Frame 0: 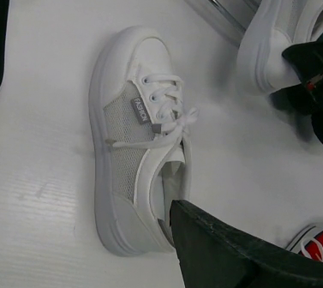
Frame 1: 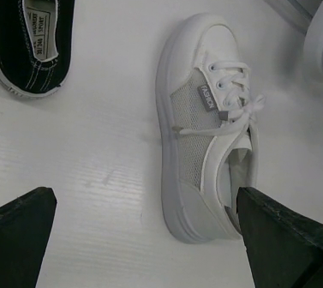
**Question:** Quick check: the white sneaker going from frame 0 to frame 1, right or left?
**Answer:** right

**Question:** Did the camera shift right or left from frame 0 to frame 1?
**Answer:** left

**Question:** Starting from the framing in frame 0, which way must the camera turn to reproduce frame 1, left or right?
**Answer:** left

